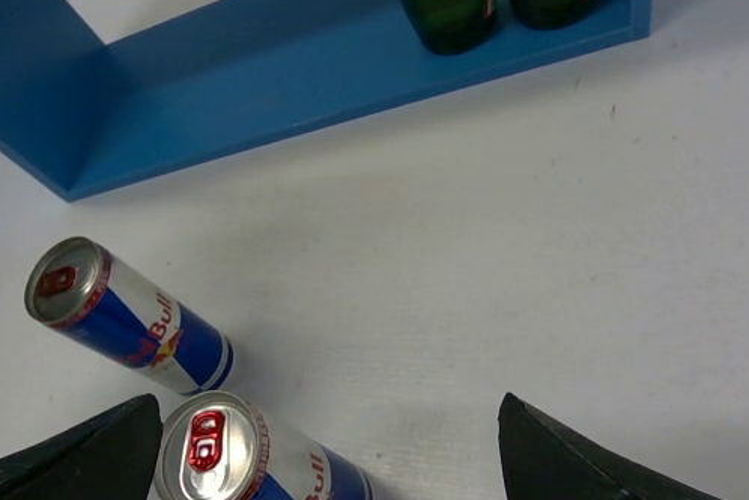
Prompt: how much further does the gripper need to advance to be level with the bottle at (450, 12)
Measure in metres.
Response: Approx. 0.354 m

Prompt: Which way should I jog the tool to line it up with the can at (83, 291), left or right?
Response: Left

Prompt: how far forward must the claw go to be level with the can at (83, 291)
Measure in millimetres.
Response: Approx. 131 mm

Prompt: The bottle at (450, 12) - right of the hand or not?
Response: Yes

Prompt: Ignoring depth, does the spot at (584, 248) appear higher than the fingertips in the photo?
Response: Yes

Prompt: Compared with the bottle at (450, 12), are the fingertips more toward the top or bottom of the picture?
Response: Bottom

